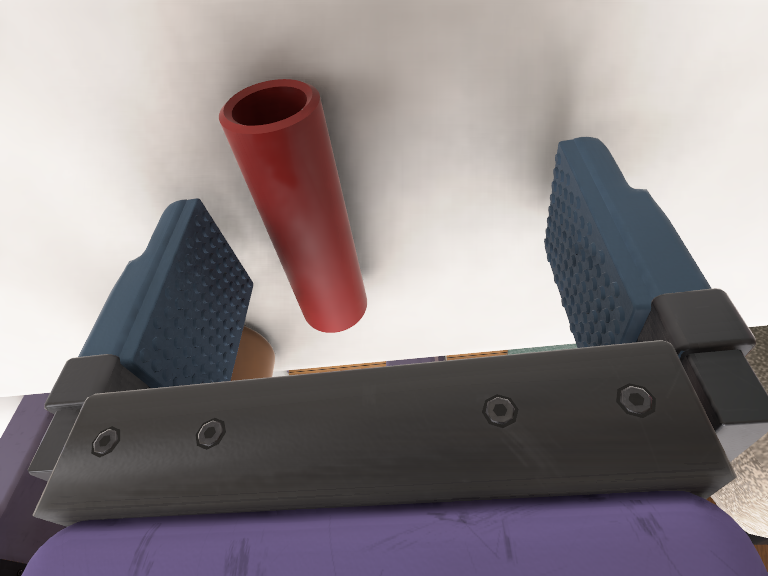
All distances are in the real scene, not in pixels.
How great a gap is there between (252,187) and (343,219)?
27 millimetres

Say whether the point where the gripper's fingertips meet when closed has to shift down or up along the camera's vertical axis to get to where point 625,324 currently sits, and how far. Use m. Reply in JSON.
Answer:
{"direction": "down", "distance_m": 0.026}

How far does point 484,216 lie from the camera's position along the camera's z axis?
0.146 meters

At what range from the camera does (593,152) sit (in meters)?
0.103

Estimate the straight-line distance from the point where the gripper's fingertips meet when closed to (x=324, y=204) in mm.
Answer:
21

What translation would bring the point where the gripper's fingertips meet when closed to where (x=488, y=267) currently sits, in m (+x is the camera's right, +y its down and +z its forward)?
(0.040, 0.011, 0.036)

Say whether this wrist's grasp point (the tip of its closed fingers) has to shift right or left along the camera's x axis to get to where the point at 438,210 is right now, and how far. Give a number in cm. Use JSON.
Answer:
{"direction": "right", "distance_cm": 1.8}

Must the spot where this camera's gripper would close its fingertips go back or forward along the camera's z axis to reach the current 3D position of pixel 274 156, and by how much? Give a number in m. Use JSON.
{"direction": "back", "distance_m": 0.029}

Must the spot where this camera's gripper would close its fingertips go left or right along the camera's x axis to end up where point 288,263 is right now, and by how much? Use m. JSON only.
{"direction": "left", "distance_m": 0.028}

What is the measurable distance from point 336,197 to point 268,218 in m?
0.019

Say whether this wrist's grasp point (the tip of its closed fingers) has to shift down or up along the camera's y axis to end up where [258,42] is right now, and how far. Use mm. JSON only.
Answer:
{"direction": "up", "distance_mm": 39}

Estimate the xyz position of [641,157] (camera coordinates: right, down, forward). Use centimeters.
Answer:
(7.5, -3.8, 12.9)

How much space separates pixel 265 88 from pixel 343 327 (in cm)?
7.9

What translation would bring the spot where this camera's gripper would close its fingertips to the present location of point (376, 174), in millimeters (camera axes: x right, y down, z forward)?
(-2, -15, 3)

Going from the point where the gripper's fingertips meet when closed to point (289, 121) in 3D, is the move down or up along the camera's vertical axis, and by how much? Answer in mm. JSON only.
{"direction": "up", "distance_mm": 17}

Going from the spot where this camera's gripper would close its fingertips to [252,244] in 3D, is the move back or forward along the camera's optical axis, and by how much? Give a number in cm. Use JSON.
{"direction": "forward", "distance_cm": 2.6}

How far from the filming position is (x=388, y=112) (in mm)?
118

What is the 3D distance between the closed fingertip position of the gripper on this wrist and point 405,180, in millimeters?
16

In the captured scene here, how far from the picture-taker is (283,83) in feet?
0.359

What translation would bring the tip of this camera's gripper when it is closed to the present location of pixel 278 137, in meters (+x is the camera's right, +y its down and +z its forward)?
(-0.023, -0.014, -0.032)
